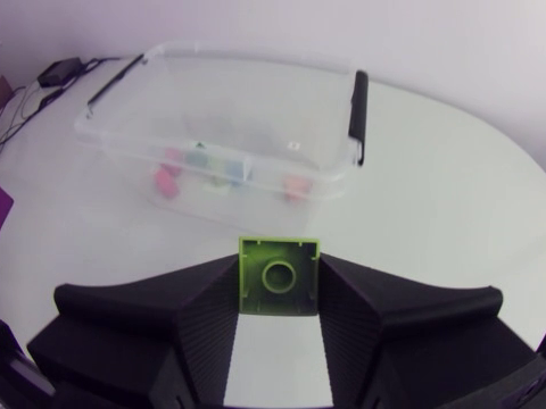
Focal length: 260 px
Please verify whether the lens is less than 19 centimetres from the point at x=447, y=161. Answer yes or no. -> no
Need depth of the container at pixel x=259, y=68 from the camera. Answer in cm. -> 29.5 centimetres
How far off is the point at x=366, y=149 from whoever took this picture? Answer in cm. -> 40.6 centimetres
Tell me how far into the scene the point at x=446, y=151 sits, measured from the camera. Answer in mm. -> 402 millimetres
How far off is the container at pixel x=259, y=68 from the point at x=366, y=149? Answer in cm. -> 22.1 centimetres
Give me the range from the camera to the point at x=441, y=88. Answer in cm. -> 47.0 centimetres
